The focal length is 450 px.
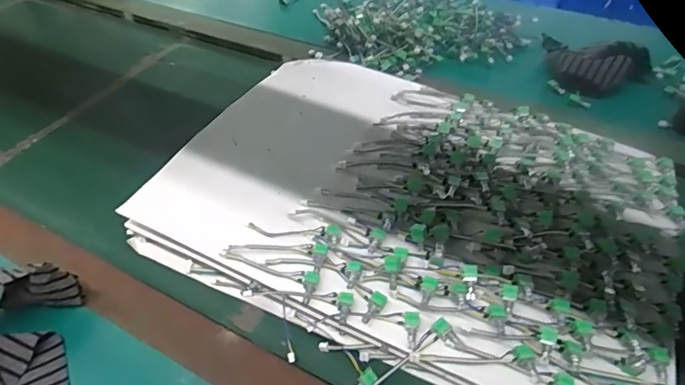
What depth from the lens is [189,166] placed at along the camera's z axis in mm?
483

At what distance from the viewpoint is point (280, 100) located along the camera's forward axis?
572 millimetres

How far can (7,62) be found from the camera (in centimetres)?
77.1

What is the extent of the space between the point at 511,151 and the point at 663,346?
9.03 inches

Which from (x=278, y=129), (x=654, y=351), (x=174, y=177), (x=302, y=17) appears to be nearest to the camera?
(x=654, y=351)

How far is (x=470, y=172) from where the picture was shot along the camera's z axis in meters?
0.48

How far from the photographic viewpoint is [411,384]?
38.2cm

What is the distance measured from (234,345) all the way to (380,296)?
0.14m

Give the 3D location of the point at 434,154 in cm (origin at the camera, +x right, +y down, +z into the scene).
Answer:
(10.0, -4.1, 48.6)

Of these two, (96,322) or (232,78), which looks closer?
(96,322)

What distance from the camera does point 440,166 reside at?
48.3 centimetres

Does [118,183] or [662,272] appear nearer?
[662,272]

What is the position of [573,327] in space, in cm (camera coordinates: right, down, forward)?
(18.6, 10.9, 36.3)

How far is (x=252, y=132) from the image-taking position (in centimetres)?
52.4

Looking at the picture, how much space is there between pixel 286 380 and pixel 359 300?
0.291 ft

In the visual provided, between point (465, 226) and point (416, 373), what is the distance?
0.462 ft

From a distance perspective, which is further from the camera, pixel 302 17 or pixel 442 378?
pixel 302 17

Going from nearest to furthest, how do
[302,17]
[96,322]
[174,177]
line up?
[96,322] → [174,177] → [302,17]

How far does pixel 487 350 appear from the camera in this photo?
0.36 m

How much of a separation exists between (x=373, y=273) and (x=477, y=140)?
8.43 inches

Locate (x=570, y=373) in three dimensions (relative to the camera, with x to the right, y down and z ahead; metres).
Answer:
(0.174, 0.138, 0.344)

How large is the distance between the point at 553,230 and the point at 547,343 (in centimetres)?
12.1

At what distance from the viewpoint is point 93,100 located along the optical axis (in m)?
0.68
